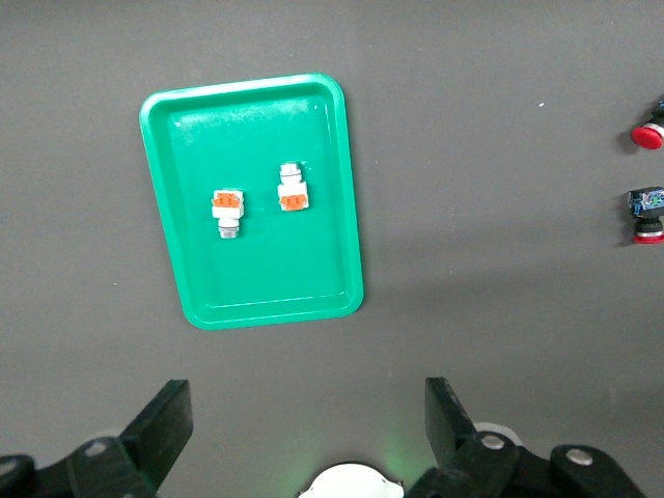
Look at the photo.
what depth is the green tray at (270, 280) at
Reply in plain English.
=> 598 millimeters, roughly.
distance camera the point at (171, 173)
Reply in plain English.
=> Its depth is about 544 millimeters.
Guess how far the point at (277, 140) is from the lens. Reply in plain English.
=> Maybe 543 millimeters.
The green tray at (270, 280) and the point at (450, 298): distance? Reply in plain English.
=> Straight line: 273 millimeters.
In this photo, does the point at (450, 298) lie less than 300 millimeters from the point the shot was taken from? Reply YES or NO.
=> NO
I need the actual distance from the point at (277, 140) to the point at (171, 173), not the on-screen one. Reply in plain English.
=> Looks like 151 millimeters.
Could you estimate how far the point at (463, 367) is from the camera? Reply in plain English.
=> Around 642 millimeters.
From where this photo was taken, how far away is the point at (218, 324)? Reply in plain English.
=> Approximately 589 millimeters.
